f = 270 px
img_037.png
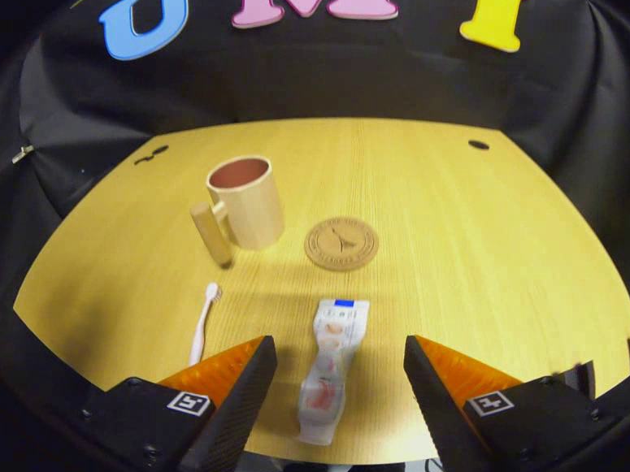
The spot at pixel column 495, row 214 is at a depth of 0.319 meters.
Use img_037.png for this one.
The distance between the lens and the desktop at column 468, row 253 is 0.278 meters.
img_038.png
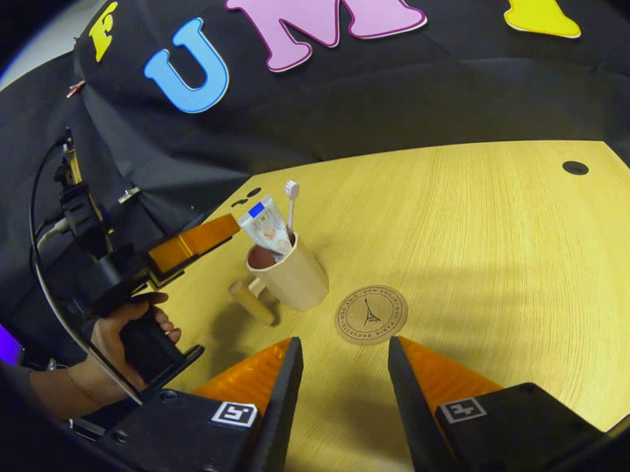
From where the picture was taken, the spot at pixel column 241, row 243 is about 0.607 meters away.
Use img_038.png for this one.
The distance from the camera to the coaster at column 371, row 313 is 0.295 meters.
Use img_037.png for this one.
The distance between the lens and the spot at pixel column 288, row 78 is 0.531 meters.
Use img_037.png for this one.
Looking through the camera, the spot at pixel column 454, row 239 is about 0.299 meters away.
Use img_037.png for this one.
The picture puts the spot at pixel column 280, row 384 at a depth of 0.204 meters.
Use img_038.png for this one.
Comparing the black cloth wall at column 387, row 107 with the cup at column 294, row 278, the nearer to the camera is the cup.
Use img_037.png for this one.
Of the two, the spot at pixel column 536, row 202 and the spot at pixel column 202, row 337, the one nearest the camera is the spot at pixel column 202, row 337.
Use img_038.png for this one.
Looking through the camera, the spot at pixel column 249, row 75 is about 0.518 meters away.
